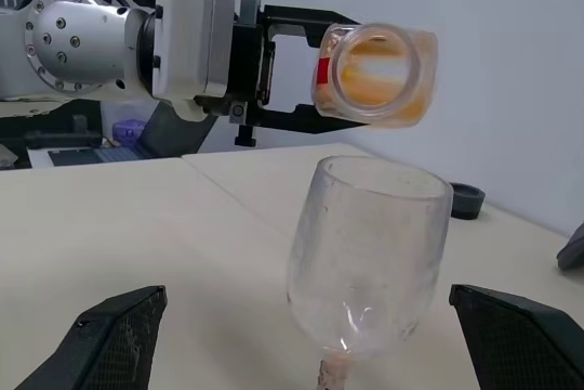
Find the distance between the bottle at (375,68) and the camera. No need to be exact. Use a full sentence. From the viewpoint of this photo, the bottle at (375,68) is 20 cm away.
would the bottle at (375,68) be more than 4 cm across yes
